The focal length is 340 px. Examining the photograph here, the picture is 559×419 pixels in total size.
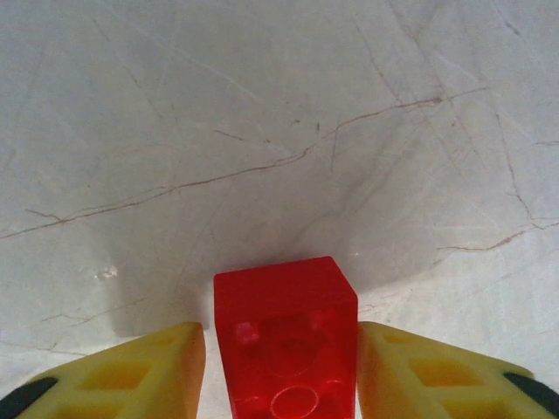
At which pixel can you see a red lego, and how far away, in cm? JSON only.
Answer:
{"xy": [286, 319], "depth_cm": 7.5}

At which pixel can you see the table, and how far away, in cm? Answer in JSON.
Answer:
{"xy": [263, 131], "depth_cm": 8.1}

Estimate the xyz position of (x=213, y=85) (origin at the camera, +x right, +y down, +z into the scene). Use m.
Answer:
(-0.013, -0.027, 0.075)

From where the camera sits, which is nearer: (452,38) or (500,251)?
(452,38)

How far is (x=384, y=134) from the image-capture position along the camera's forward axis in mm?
86

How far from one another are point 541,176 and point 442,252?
3.6 cm

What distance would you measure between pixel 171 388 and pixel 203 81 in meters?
0.062

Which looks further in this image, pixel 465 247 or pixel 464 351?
pixel 465 247

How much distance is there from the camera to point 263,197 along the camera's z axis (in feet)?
0.285

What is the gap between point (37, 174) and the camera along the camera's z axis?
0.247 ft

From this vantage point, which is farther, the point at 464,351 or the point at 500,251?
the point at 500,251

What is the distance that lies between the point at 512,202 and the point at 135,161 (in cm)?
10.6

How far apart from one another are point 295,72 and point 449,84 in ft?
0.128

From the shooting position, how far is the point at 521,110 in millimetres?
90

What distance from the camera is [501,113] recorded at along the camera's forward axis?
0.294 feet

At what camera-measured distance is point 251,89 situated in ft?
0.251

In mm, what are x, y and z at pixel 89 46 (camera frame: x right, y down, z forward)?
(-37, -33, 68)

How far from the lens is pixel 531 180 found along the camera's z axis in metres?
0.100

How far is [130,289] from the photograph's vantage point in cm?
9.0
